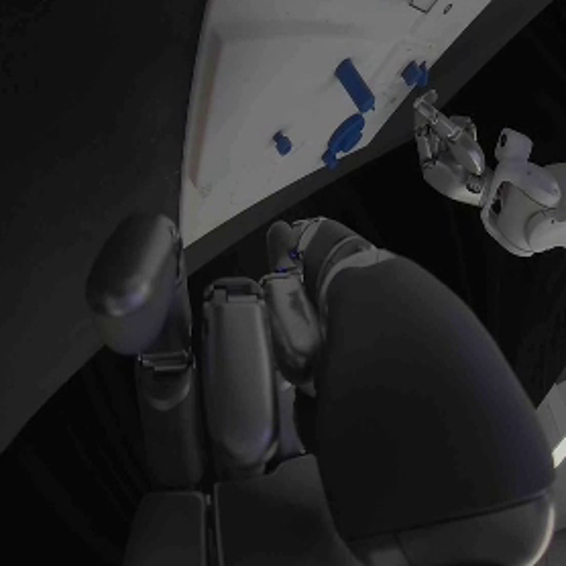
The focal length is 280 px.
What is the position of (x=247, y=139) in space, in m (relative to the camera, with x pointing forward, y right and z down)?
(0.203, -0.030, -0.087)

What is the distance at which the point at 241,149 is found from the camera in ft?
0.685

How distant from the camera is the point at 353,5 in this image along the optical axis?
0.504 ft

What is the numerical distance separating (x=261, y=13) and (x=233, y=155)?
3.62 inches

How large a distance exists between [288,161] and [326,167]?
16.6cm

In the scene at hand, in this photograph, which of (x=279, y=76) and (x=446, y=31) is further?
(x=446, y=31)

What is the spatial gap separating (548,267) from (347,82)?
3.585ft

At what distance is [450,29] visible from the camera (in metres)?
0.243

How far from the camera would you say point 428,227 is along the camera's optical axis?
0.835 m

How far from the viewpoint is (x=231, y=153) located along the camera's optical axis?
204 mm

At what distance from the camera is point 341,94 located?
242 millimetres

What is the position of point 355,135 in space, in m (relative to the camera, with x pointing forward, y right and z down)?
(0.351, 0.094, -0.165)

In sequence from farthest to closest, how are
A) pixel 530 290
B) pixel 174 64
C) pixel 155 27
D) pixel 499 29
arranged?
pixel 530 290
pixel 499 29
pixel 174 64
pixel 155 27

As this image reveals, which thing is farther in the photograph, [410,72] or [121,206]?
[410,72]

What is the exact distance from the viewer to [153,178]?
196mm

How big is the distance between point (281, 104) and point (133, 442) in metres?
1.040

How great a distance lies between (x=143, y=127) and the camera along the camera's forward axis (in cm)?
15.3

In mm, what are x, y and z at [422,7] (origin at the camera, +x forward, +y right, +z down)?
(157, 98, -179)

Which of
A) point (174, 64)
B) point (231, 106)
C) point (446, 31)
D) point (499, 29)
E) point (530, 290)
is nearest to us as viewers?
point (174, 64)

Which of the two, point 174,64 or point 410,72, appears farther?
point 410,72

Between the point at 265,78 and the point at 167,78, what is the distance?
2.34 inches

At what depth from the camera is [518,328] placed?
809mm

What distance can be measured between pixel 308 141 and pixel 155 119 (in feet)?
0.627
